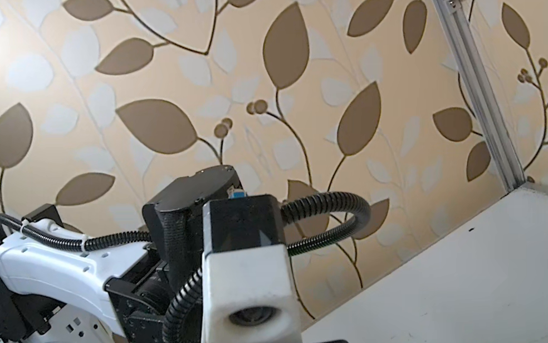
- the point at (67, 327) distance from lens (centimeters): 44
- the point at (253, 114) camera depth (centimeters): 75
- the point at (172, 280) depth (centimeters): 25
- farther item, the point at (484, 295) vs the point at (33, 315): point at (484, 295)
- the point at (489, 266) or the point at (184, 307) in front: point at (184, 307)
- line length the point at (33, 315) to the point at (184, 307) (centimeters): 32
